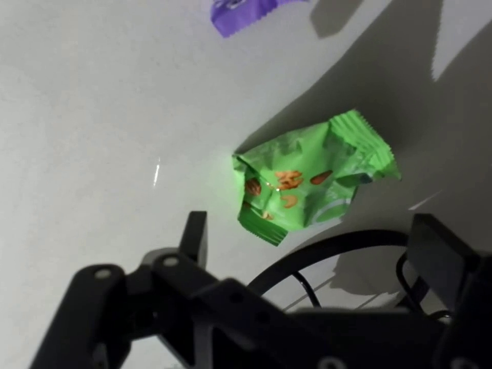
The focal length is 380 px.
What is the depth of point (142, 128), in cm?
17.9
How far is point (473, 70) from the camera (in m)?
0.209
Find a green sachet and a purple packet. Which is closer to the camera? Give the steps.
Green sachet: pixel (303, 172), depth ≈ 17.7 cm
Purple packet: pixel (232, 18), depth ≈ 15.1 cm
Compare the depths: 15.1 < 17.7
Closer: purple packet
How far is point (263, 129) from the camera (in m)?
0.198
